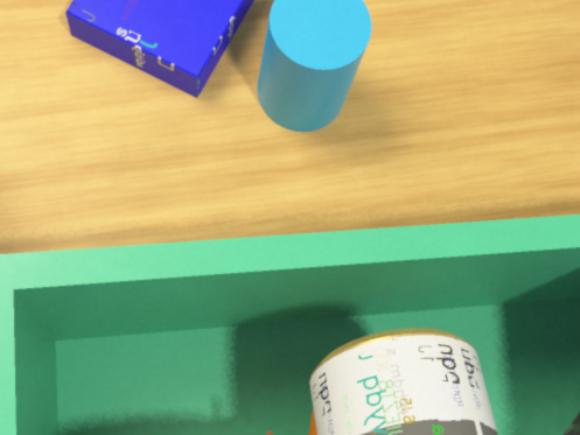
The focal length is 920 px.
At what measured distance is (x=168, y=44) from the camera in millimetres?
479

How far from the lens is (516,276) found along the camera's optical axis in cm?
41.7

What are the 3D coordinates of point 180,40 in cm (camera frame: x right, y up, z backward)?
(-5.7, 9.3, -48.1)

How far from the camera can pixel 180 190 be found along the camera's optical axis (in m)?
0.485

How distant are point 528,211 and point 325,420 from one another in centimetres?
22.0

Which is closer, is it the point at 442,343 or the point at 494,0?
the point at 442,343

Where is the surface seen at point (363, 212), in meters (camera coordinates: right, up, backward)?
(0.039, 0.002, -0.493)

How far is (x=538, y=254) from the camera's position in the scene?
377 millimetres

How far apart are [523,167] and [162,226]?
0.202 meters

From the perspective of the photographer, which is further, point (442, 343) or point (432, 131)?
point (432, 131)

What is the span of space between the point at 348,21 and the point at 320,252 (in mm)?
135

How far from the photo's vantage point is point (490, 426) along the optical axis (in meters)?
0.327

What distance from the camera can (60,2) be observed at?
50.9 cm

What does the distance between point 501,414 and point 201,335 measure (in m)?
0.158

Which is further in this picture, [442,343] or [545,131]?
[545,131]

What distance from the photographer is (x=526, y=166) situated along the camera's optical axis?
0.511m

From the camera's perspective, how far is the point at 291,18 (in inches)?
17.15

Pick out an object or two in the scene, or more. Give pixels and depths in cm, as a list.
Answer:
- box (168, 6): 48.6 cm
- cylinder (312, 53): 43.2 cm
